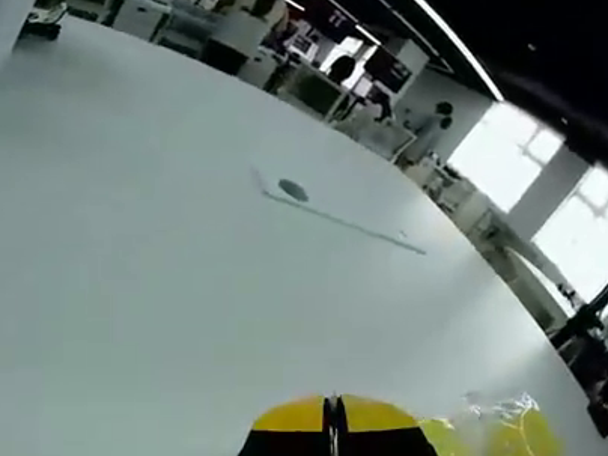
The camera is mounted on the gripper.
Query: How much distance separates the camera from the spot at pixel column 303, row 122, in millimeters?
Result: Around 774 millimeters
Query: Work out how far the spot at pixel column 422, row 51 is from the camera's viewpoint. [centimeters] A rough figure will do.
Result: Around 552 centimeters
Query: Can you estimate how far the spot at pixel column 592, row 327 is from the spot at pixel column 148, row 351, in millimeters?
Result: Around 1114 millimeters
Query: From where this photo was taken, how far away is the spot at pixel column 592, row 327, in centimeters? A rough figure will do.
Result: Around 64 centimeters
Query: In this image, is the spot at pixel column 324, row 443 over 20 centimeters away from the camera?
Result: Nope
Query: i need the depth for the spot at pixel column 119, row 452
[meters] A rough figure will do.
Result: Around 0.08 meters
